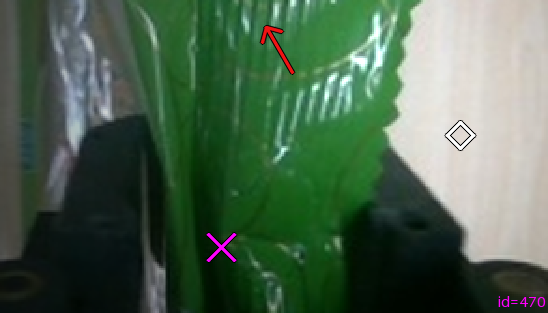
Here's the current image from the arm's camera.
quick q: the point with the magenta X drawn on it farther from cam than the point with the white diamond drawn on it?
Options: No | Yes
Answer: No
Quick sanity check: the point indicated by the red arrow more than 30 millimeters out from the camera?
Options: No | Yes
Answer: Yes
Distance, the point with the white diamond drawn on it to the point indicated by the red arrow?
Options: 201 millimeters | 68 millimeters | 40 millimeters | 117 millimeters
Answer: 201 millimeters
